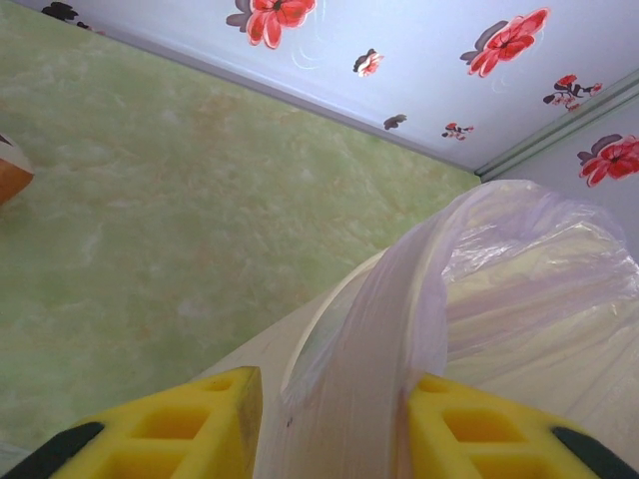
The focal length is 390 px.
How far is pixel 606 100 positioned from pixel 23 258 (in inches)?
34.67

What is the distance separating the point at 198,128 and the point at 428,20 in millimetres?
328

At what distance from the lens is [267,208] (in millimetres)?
466

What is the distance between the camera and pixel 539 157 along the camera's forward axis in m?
0.796

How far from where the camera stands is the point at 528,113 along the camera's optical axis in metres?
0.716

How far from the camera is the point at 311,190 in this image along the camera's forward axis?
1.714 ft

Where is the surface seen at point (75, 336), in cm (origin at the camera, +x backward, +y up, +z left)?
(-30.2, -7.6, 19.0)

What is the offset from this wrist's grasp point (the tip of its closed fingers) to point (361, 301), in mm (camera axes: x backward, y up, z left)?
(-7, 13, -10)

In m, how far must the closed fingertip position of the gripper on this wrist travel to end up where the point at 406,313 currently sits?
0.023

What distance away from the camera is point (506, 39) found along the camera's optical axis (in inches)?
21.86

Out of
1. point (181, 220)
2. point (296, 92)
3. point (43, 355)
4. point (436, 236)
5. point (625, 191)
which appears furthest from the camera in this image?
point (625, 191)

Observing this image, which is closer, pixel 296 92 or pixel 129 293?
pixel 129 293

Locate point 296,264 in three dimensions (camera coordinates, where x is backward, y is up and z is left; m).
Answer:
(-0.457, -0.030, 0.027)

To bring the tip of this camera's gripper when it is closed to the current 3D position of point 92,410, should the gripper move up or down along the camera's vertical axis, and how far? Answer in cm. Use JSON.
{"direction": "down", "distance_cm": 9.8}

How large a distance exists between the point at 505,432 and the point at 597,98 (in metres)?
0.841

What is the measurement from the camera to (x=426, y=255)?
4.05 inches

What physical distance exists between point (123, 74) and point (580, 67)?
0.678 m

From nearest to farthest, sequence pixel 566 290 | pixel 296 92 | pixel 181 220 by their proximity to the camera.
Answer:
pixel 566 290, pixel 181 220, pixel 296 92

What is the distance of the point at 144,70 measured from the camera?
0.444 m

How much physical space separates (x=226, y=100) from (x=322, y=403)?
0.473m

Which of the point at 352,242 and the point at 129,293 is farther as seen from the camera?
the point at 352,242

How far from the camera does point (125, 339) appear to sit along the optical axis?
1.055ft

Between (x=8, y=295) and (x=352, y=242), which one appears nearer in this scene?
(x=8, y=295)

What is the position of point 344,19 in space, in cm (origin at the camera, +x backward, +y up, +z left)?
(-48.6, 27.4, -3.2)

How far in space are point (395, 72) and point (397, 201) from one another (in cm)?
19.3

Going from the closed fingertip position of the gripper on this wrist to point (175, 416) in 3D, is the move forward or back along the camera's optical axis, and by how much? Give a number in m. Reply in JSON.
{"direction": "back", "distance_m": 0.025}

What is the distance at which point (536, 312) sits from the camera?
21.1 cm
